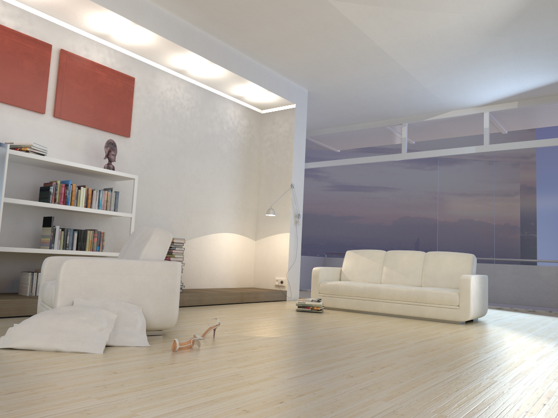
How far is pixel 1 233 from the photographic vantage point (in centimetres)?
496

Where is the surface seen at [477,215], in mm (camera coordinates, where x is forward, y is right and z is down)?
(8609, 3529, 121)

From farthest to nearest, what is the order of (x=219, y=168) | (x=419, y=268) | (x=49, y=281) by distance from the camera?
1. (x=219, y=168)
2. (x=419, y=268)
3. (x=49, y=281)

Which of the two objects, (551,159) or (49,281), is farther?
(551,159)

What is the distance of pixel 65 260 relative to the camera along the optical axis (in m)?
3.33

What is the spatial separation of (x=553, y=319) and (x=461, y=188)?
2.86 metres

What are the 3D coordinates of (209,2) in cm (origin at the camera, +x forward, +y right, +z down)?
(563, -81, -241)

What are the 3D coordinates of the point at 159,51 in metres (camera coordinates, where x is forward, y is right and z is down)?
(6.24, -1.54, -2.03)

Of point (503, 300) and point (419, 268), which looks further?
point (503, 300)

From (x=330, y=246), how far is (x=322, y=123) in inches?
195

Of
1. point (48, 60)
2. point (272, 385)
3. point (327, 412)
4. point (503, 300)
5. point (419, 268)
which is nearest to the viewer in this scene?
point (327, 412)

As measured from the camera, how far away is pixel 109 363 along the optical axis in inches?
107

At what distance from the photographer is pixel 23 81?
5.14 metres

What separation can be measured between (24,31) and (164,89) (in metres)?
1.93

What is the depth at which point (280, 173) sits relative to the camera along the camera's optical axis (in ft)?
26.5

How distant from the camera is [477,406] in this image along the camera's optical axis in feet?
7.30

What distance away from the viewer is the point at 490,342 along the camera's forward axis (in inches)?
167

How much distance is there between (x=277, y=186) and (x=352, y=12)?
320cm

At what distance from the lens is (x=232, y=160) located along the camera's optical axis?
7804 millimetres

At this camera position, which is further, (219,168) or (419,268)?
(219,168)

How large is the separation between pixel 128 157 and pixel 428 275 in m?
4.20

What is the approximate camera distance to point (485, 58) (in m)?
6.76

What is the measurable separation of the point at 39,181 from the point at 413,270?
4741mm
